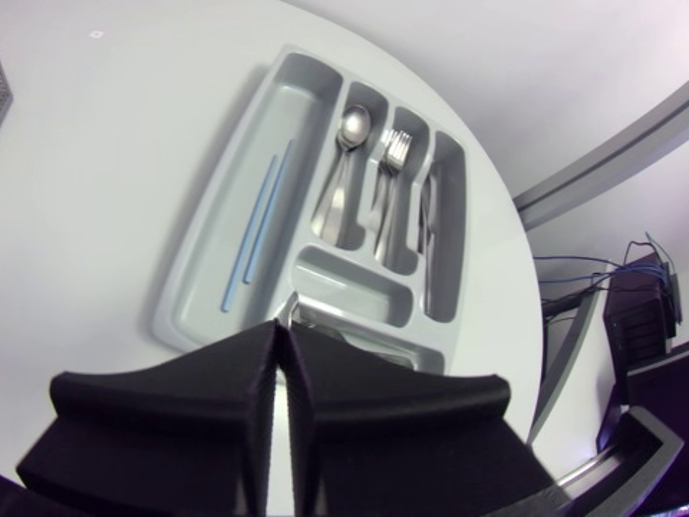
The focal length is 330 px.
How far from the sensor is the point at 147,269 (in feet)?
0.81

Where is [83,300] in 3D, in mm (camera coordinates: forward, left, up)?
(210, 217, -40)

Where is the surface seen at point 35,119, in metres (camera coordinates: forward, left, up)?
(0.212, 0.334, 0.154)

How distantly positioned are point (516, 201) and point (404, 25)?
405 mm

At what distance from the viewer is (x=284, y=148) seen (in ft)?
1.15

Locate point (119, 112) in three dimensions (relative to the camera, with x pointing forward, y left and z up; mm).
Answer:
(267, 238, 160)

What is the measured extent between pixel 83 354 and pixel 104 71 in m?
0.33

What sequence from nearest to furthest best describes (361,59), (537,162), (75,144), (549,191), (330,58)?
(75,144), (330,58), (361,59), (549,191), (537,162)

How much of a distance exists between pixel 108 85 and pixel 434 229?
0.44 metres

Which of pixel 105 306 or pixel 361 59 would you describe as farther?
pixel 361 59

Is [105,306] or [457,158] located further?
[457,158]

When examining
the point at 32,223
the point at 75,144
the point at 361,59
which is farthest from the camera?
the point at 361,59

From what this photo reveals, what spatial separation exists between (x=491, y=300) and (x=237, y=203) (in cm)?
37.0

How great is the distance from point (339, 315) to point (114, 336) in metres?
0.19

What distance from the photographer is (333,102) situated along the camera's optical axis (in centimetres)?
34.5

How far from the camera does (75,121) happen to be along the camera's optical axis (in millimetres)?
238

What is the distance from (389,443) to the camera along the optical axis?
44 millimetres

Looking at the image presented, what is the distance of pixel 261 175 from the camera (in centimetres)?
32.8

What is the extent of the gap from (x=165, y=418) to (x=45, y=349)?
0.27m

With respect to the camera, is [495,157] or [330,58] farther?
[495,157]

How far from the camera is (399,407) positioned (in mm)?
41

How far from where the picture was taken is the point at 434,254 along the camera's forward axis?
1.304ft

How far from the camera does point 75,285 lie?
209mm
